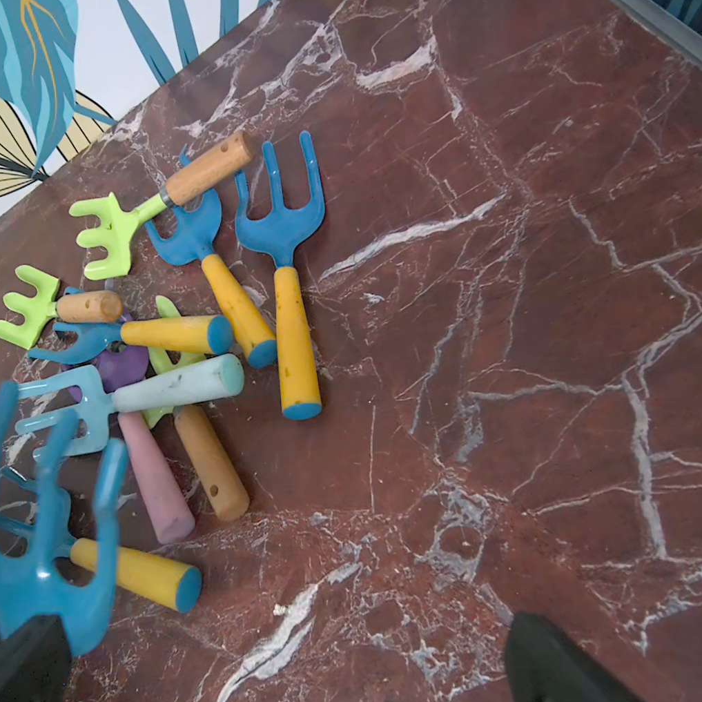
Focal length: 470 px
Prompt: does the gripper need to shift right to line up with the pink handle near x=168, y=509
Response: No

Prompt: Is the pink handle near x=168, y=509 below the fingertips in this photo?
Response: No

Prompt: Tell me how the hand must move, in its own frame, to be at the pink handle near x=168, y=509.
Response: 7.7 cm left, 12.3 cm down, 17.1 cm forward

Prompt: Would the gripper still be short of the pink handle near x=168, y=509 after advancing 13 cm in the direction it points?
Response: Yes

